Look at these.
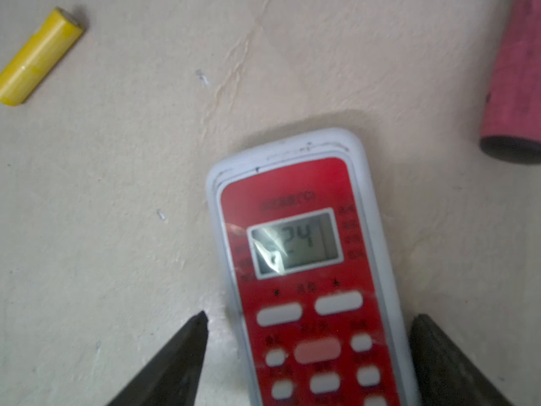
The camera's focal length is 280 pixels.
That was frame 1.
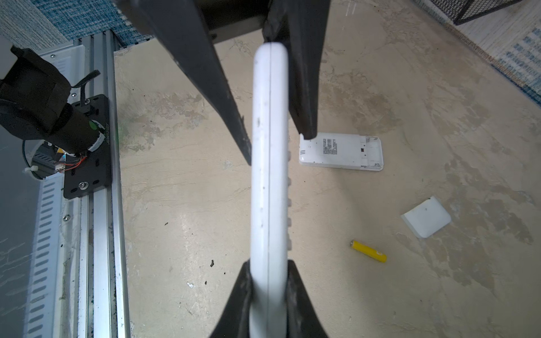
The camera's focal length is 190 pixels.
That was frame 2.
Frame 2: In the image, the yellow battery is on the right.
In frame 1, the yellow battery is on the left.
